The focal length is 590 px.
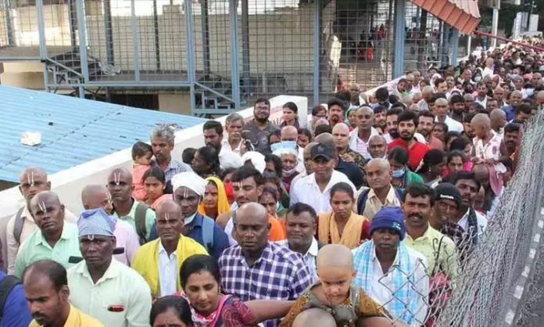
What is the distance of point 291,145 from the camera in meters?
6.03

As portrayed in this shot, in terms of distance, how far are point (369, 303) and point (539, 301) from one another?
4.10 metres

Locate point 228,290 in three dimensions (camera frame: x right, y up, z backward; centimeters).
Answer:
(-24, -70, -326)

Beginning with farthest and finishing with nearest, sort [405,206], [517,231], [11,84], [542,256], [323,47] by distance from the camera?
[11,84] → [323,47] → [542,256] → [517,231] → [405,206]

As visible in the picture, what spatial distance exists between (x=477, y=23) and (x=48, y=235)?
13446mm

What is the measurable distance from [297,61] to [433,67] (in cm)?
326

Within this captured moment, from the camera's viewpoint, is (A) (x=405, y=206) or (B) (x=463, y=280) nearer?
(B) (x=463, y=280)

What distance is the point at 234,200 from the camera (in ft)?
15.9

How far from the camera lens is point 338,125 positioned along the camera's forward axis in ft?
19.5

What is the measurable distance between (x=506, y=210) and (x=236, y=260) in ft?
5.90

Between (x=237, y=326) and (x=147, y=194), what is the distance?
2239 millimetres

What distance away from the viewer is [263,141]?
6.87 meters

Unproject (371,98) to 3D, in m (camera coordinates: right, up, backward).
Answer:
(1.67, 1.09, -9.95)

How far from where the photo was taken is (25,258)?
3.62 metres

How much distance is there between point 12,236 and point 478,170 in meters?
3.80

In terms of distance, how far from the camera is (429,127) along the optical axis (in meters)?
6.65

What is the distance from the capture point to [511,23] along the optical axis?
52.0 m

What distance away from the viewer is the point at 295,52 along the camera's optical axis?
13.6 meters

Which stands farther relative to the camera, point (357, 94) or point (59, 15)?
point (59, 15)

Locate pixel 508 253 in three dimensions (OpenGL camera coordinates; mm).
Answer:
(1798, -686, -4512)

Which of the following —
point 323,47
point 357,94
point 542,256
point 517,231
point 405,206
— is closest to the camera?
point 405,206

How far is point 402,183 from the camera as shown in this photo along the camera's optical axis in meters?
5.25

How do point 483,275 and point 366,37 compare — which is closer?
point 483,275
